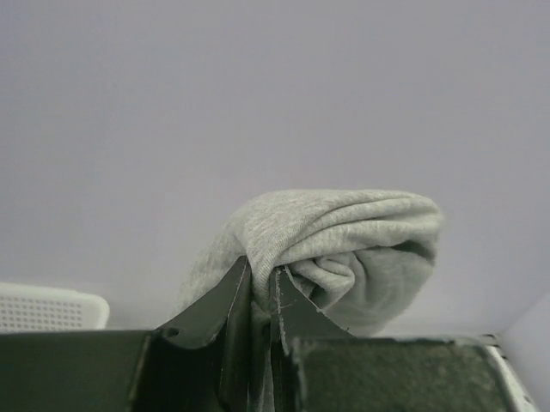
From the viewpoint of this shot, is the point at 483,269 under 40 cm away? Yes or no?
No
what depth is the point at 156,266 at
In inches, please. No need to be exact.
It's 21 in away.
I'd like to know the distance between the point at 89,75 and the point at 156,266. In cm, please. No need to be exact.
Around 30 cm, point to point.
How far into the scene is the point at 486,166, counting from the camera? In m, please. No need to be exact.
0.50 m, roughly.
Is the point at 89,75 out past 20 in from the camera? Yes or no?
No
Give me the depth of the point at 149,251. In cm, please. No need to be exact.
Looks like 52 cm.
